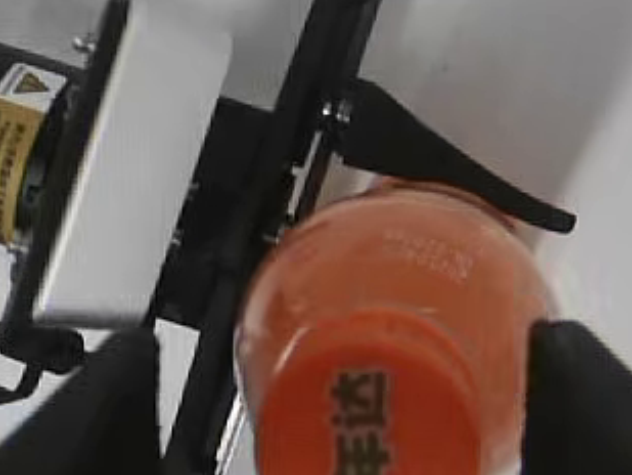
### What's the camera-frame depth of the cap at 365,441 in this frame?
0.122 m

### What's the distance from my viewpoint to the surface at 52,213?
0.207 m

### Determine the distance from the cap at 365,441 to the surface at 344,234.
0.053 m

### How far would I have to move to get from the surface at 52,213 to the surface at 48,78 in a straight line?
0.080 m

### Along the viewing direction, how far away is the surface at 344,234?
0.168 m

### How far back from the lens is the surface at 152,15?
0.200 m

